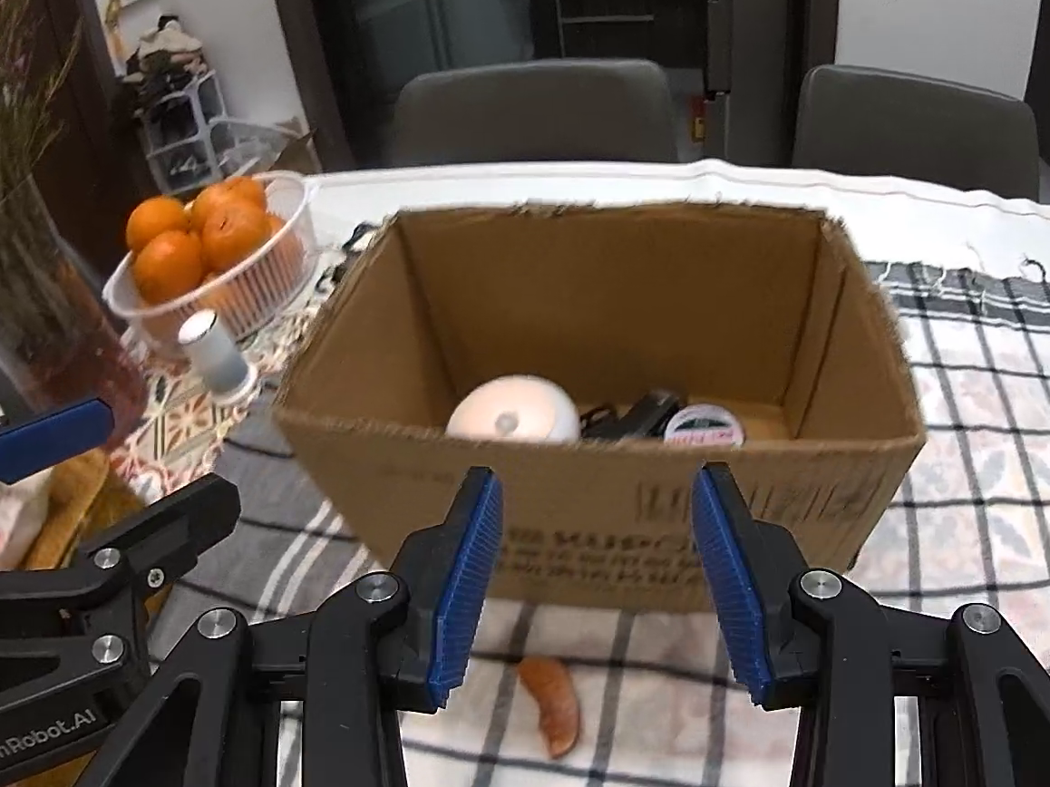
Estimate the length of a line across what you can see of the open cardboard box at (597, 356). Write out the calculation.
Actual span ≈ 19.8 cm
Edge pixels: (595, 207), (601, 609)
Span in pixels = √((601 − 595)² + (609 − 207)²) = 402 px
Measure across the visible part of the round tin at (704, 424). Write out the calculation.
Actual span ≈ 4.3 cm
Edge pixels: (666, 422), (741, 426)
Span in pixels = √((741 − 666)² + (426 − 422)²) = 75 px
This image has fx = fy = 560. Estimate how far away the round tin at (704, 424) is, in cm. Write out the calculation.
Depth = focal length × actual span / span in pixels = 560 × 4.3 / 75 = 32.1 cm
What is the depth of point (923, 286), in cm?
43.3
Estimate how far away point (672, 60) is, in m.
3.030
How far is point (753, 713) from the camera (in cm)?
21.5
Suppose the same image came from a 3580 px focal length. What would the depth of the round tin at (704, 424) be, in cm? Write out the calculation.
Depth = focal length × actual span / span in pixels = 3580 × 4.3 / 75 = 205.3 cm
